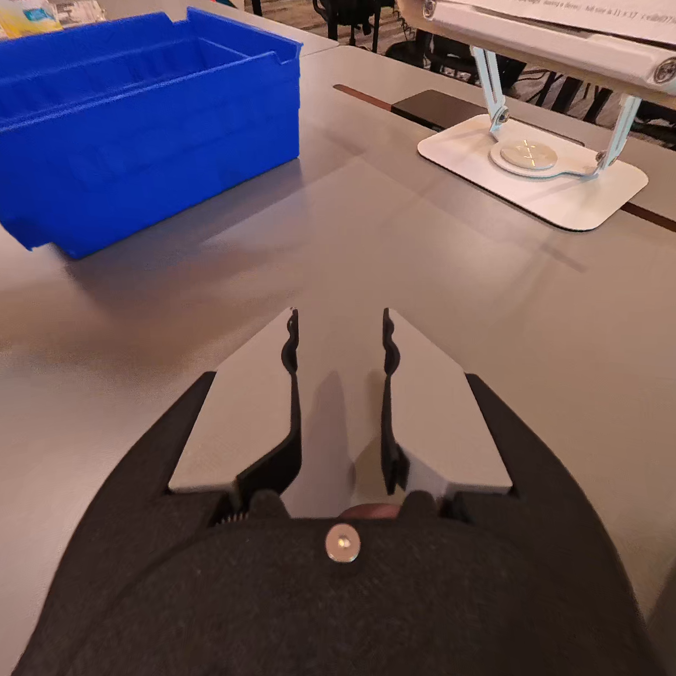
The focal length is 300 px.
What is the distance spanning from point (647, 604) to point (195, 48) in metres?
0.65

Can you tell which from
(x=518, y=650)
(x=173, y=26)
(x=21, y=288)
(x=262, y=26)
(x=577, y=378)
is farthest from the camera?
(x=262, y=26)

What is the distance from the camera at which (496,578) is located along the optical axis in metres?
0.04

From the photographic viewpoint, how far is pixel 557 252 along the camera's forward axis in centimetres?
27.1

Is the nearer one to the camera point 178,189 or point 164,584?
point 164,584

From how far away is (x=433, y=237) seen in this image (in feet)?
0.94

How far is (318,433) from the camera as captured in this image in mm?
185

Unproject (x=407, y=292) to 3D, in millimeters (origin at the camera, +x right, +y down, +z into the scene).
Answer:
(59, -37, 247)

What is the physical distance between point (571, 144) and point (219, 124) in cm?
41.7

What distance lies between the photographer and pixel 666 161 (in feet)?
1.17

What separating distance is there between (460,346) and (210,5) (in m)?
1.18

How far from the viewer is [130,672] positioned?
0.123 ft

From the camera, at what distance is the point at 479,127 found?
40.0 cm

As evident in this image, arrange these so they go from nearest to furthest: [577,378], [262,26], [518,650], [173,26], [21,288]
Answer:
1. [518,650]
2. [577,378]
3. [21,288]
4. [173,26]
5. [262,26]

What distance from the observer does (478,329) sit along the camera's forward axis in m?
0.23

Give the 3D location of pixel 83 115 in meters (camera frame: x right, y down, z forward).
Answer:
(-0.176, -0.154, 0.209)

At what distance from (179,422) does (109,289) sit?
0.787ft

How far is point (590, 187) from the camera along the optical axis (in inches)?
12.65

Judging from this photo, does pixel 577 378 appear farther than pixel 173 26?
No

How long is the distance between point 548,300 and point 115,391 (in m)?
0.33

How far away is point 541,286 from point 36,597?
1.225 ft

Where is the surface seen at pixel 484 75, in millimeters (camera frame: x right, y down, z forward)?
(158, -281, 317)

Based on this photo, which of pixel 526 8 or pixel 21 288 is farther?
pixel 21 288
